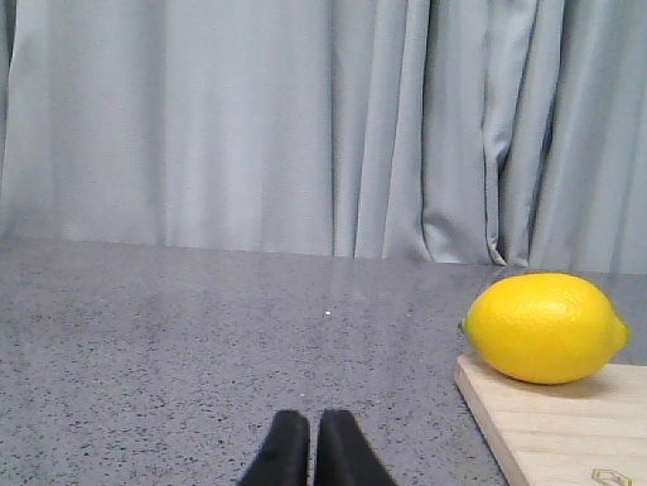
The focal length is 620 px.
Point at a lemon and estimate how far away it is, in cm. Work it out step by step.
Pixel: (547, 328)
Edges: (501, 371), (589, 282)
Size in the image = sqrt((589 - 501)^2 + (371 - 282)^2) = 125 px
Actual size: about 7.1 cm
Depth = focal length * actual size / size in the image = 620 * 7.1 / 125 = 35.2 cm
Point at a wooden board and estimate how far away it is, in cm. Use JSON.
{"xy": [607, 455], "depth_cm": 30.5}
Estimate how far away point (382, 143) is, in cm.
68.0
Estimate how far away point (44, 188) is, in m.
0.674
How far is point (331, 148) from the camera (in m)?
0.697
